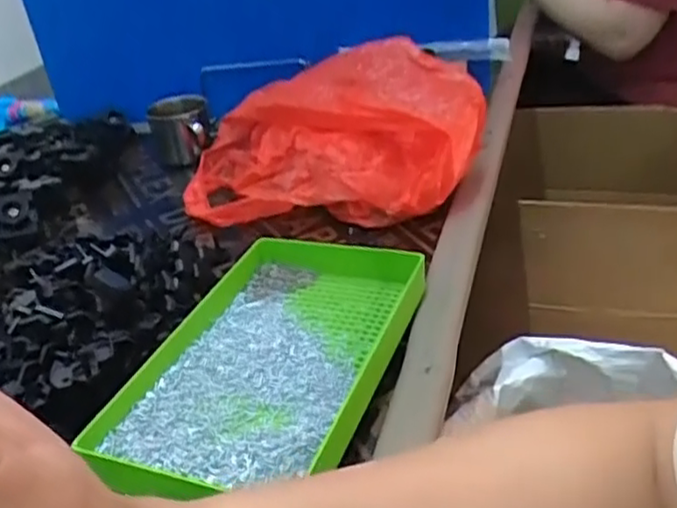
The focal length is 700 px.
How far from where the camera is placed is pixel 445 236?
57.3 cm

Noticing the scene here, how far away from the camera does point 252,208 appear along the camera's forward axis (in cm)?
67.4

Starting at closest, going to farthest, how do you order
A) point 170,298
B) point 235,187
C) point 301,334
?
point 301,334 < point 170,298 < point 235,187

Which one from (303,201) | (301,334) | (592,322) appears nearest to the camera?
(301,334)

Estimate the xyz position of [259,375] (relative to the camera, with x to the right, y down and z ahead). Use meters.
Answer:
(-0.053, 0.082, 0.474)

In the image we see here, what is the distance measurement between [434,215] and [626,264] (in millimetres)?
354

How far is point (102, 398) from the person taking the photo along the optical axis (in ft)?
1.544

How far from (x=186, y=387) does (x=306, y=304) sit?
0.383ft

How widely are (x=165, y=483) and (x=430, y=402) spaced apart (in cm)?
17.6

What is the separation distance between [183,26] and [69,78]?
364mm

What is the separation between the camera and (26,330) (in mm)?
513

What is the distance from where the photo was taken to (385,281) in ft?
1.837

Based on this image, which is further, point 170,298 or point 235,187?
point 235,187

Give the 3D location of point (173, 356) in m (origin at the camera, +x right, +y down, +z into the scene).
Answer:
(-0.115, 0.072, 0.492)

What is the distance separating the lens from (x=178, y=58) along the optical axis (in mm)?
1104

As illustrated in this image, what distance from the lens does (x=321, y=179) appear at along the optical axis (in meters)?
0.654

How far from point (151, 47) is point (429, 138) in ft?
2.223

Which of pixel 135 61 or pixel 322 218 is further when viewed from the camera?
pixel 135 61

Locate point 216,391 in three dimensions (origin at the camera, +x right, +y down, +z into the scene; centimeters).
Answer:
(-8.1, 9.2, 46.7)

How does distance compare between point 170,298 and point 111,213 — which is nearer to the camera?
point 170,298

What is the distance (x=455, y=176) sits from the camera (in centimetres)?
64.2

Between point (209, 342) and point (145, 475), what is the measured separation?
0.434ft

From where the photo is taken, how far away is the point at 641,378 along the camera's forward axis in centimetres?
66.0
